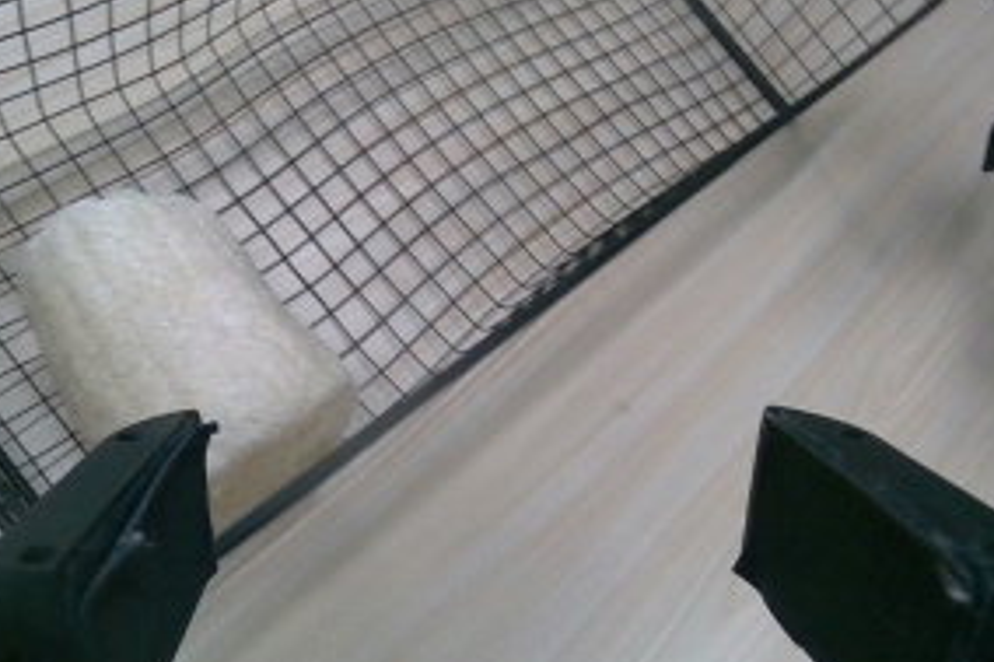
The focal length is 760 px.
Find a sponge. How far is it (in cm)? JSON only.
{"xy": [166, 327], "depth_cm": 17.3}
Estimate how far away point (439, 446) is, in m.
0.257
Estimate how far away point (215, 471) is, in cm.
16.4
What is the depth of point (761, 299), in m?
0.321
